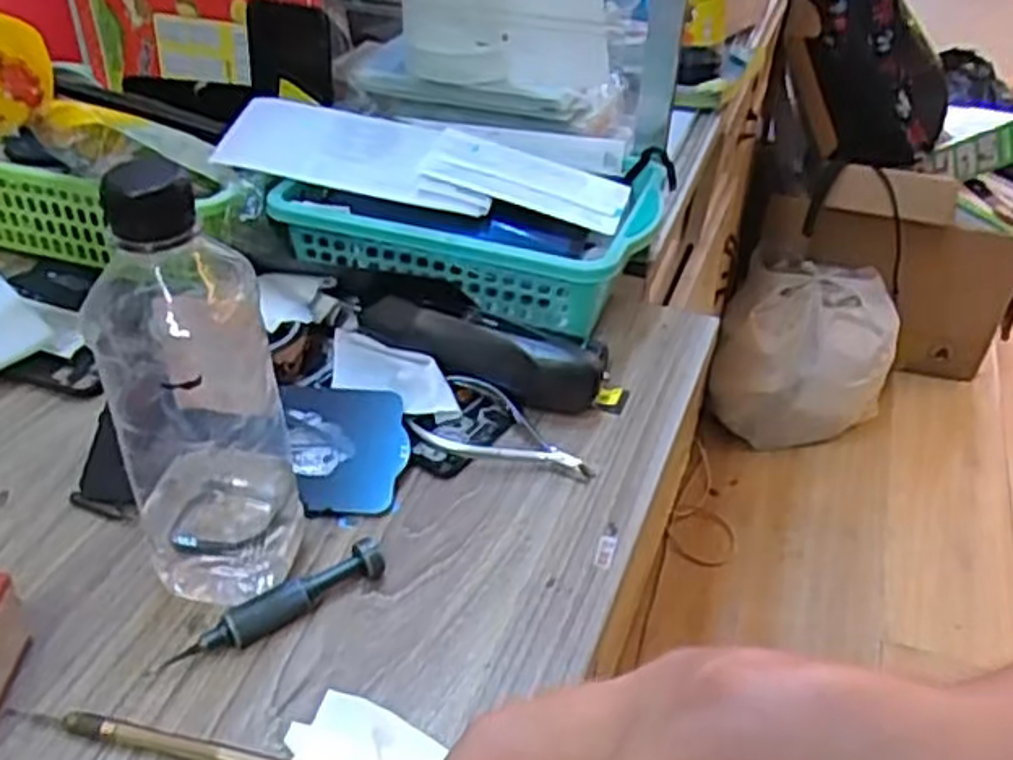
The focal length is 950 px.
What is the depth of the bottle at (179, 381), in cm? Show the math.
Edge pixels: (140, 154), (232, 605)
True span across the view ~ 18.7 cm
Apparent span = sqrt((232 - 140)**2 + (605 - 154)**2) = 460 px
Distance = focal length * true span / apparent span = 950 * 18.7 / 460 = 38.6 cm
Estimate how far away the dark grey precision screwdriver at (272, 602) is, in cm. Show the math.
Edge pixels: (156, 670), (382, 553)
True span across the view ~ 11.0 cm
Apparent span = sqrt((382 - 156)**2 + (670 - 553)**2) = 254 px
Distance = focal length * true span / apparent span = 950 * 11.0 / 254 = 41.1 cm
